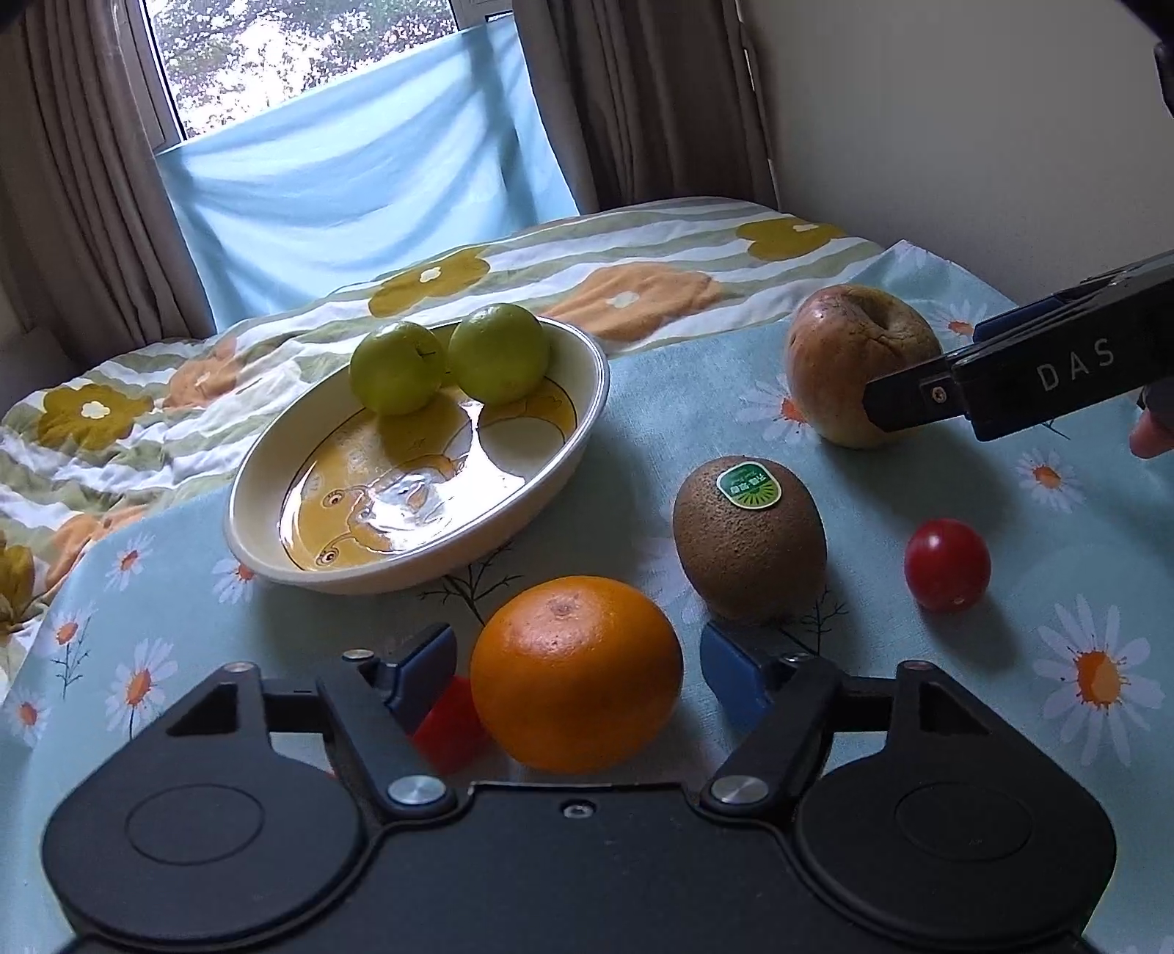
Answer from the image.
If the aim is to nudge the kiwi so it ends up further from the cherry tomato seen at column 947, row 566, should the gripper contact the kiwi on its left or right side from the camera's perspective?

right

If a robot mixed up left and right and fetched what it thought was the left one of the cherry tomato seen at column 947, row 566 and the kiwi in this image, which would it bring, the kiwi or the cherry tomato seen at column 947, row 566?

the cherry tomato

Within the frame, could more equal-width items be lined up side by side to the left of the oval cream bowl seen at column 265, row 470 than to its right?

no

